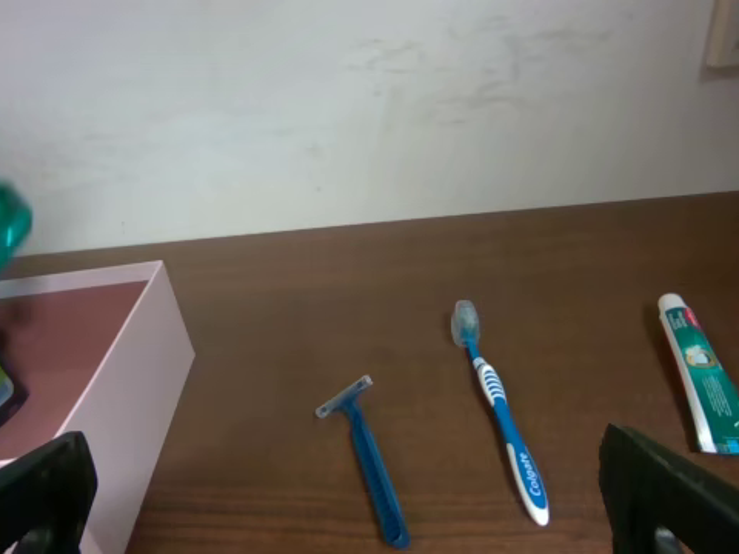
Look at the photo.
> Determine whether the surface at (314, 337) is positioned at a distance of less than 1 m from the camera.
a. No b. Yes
b
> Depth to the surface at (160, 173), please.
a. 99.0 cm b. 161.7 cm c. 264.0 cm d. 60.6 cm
d
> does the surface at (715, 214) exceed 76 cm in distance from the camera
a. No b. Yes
a
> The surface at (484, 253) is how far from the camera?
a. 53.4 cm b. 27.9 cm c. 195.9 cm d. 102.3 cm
a
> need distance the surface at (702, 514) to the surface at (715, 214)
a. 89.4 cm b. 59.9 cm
b
